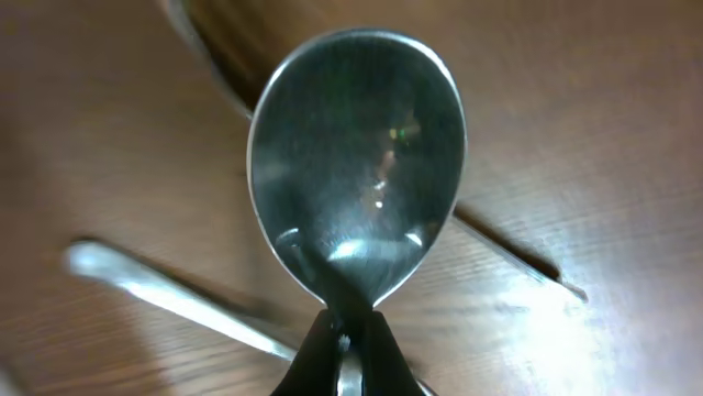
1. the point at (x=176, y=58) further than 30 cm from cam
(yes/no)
No
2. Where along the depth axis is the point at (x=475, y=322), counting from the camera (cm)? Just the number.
16.8
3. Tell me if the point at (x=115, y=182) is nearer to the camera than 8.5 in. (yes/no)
Yes
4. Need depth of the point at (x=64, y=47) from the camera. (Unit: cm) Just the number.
13.3
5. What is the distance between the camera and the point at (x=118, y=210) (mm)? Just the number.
153
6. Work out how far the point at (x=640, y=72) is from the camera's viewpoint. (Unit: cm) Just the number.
13.3
